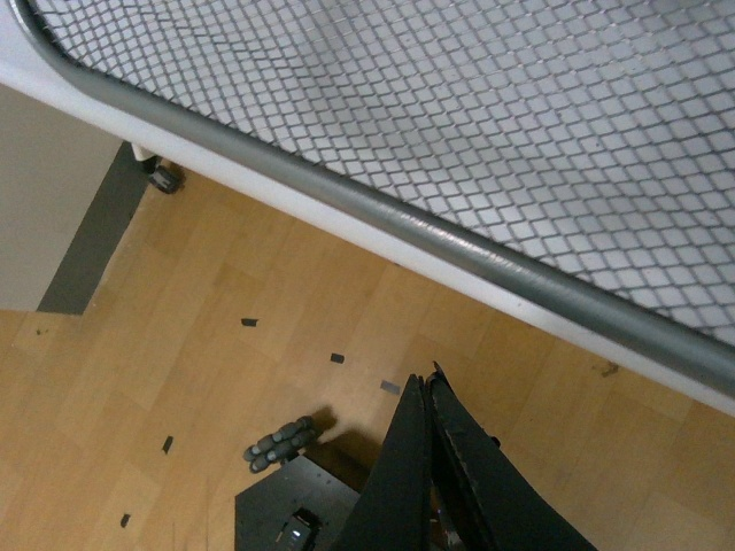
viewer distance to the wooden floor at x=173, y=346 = 41.4 in
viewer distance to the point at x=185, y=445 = 40.2 in
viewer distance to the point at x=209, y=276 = 40.8 in
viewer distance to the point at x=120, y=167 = 39.7 in
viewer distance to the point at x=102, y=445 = 42.8 in
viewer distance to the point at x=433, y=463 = 3.3 in
